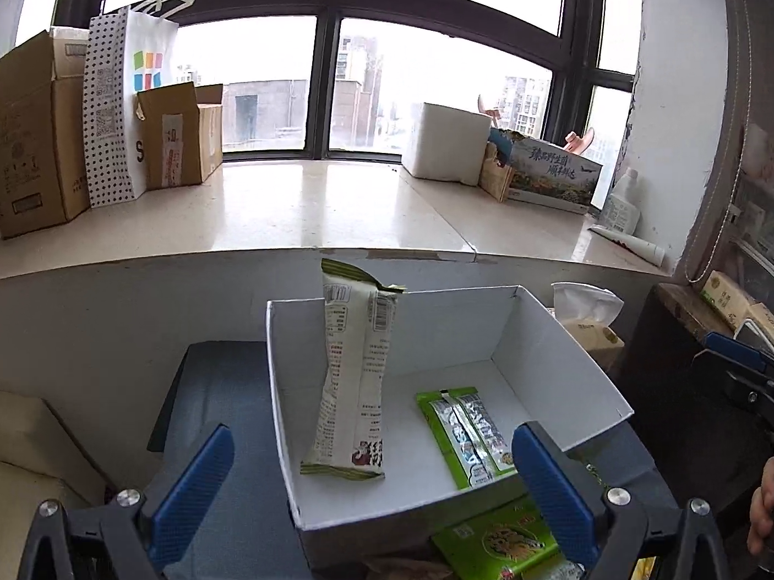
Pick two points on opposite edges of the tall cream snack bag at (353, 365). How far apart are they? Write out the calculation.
Real span ≈ 18.5 cm
Edges: (342, 477), (363, 270)
Span in pixels = sqrt((363 - 342)^2 + (477 - 270)^2) = 208 px
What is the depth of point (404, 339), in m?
0.366
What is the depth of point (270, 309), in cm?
28.7
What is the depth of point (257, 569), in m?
0.210
